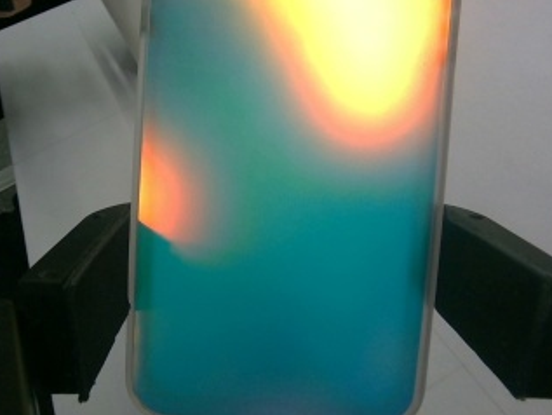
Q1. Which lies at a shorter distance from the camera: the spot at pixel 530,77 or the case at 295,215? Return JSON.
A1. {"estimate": "case at 295,215"}

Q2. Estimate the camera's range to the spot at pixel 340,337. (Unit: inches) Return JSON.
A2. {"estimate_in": 3.2}

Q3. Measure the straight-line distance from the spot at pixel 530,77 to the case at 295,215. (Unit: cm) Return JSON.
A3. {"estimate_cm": 30.2}

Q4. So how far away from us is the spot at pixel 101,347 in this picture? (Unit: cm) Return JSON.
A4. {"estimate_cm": 6.9}

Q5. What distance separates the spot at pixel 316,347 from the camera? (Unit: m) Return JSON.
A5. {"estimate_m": 0.081}

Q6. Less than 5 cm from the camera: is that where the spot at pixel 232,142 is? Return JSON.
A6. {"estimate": false}

